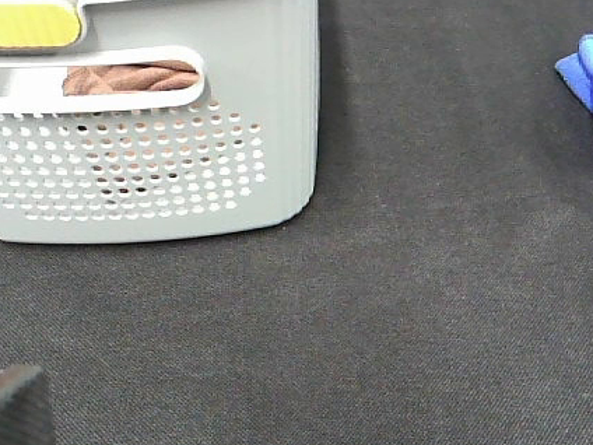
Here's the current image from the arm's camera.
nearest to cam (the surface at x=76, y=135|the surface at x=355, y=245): the surface at x=76, y=135
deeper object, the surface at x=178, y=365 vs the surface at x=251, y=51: the surface at x=178, y=365
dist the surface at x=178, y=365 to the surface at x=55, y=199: 11.7 cm
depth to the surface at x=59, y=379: 36.0 cm
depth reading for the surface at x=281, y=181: 40.2 cm
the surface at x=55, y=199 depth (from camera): 39.7 cm
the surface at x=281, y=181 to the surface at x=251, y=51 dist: 9.8 cm
